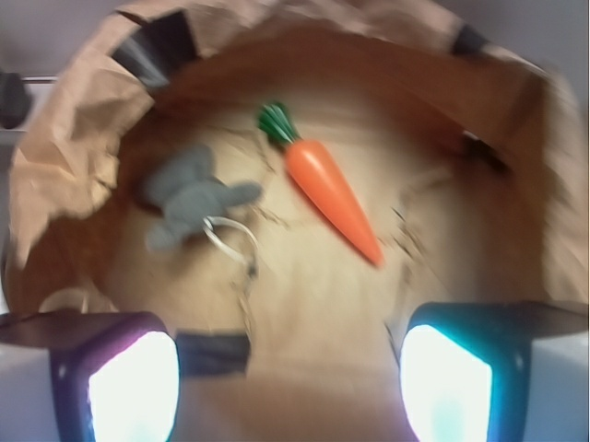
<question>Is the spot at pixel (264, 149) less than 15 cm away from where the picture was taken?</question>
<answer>no</answer>
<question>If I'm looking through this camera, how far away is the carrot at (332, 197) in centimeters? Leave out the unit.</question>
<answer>22.4</answer>
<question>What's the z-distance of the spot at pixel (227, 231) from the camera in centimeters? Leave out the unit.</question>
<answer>23.5</answer>
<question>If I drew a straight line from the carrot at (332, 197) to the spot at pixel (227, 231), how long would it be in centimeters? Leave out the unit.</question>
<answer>8.4</answer>
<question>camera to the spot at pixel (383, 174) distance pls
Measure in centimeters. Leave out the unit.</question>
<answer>24.4</answer>
